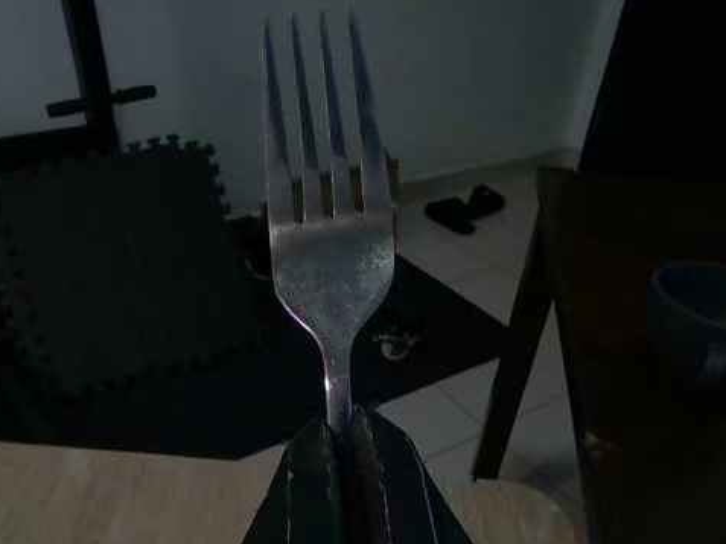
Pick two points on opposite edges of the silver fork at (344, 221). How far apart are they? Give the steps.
Actual span ≈ 2.4 cm
Edge pixels: (270, 228), (391, 217)
Apparent span = √((391 − 270)² + (228 − 217)²) = 121 px
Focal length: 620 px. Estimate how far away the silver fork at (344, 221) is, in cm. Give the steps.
Depth = focal length × actual span ÷ apparent span = 620 × 2.4 ÷ 121 = 12.3 cm
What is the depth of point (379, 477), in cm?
8.3
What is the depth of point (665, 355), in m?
0.437
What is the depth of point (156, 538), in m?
0.294
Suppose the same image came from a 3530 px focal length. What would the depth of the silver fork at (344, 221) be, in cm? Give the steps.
Depth = focal length × actual span ÷ apparent span = 3530 × 2.4 ÷ 121 = 70.0 cm
